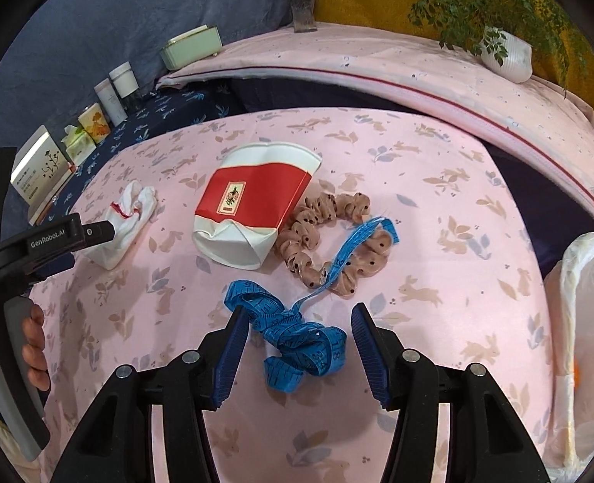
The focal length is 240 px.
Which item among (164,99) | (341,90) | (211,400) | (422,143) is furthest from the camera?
(164,99)

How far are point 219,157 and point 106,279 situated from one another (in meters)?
0.176

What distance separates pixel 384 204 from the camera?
0.568 feet

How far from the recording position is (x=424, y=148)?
0.209 meters

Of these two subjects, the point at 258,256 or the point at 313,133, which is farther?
the point at 313,133

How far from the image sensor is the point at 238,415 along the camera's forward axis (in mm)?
106

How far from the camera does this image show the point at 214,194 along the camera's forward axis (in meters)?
0.168

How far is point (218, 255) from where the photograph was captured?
0.154 metres

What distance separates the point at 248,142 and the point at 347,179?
0.128 meters

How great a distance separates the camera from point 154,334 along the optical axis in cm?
14.1

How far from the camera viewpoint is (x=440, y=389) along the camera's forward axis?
5.9 cm

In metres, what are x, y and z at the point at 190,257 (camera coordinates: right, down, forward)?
(-0.083, 0.012, 0.174)

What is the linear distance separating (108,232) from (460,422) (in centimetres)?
25.1

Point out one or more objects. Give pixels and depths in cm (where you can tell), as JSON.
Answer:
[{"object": "tangled blue tape measure", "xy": [294, 327], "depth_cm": 11.5}, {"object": "brown dotted scrunchie", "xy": [337, 243]}, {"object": "white bag", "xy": [584, 320]}, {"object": "glove", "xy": [124, 223], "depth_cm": 19.6}, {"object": "potted plant", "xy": [503, 53]}]

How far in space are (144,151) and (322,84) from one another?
1.036ft

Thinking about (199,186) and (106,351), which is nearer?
(106,351)

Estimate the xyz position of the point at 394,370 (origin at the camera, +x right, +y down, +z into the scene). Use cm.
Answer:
(3.3, 4.4, 6.9)

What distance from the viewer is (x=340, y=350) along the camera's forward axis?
10.4 cm
